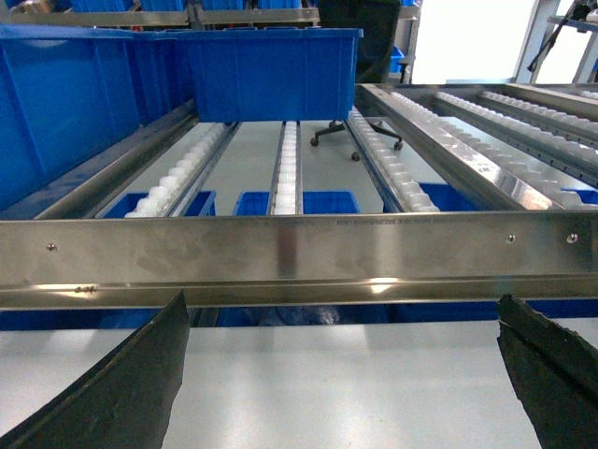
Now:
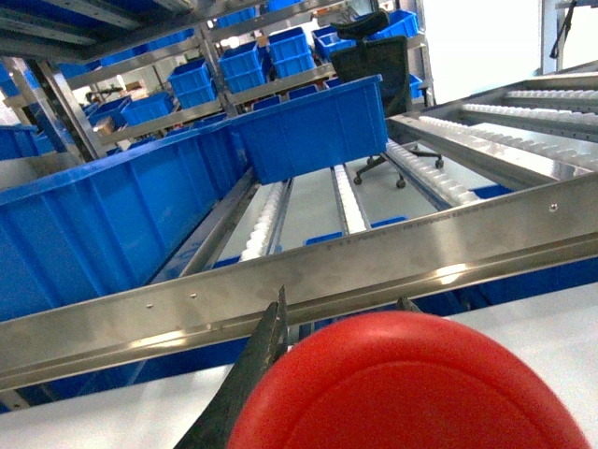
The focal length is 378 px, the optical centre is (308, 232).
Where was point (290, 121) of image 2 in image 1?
[247, 54]
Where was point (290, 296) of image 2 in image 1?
[180, 274]
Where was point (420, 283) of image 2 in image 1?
[341, 287]
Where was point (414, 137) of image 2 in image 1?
[381, 112]
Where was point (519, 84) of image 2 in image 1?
[497, 87]
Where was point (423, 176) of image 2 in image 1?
[378, 159]
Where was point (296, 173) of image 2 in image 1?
[243, 118]
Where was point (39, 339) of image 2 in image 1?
out of view
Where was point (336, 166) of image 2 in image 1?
[289, 123]
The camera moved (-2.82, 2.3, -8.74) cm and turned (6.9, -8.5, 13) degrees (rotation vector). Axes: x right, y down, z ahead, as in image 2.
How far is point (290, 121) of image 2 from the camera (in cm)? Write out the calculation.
In image 1: (247, 54)
Lens distortion: small
With the camera's turn undone = (247, 54) rotated by (-6.9, 8.5, -13) degrees = (274, 120)
Disparity in x = 274 - 290 = -16 px
Pixels from centre = 274 - 308 = -34 px
Depth = (focal length * move right - pixels from centre * move ahead) / disparity = (378 * (-2.82) - (-34) * (-8.74)) / (-16) = (-1065.96 - 297.16) / (-16) = -1363.12 / (-16) = 85.2 cm
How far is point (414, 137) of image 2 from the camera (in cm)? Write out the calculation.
In image 1: (381, 112)
Lens distortion: small
With the camera's turn undone = (381, 112) rotated by (-6.9, 8.5, -13) degrees = (413, 137)
Disparity in x = 413 - 414 = -1 px, too small to triangulate
Depth by eye ≈ 97.5 cm
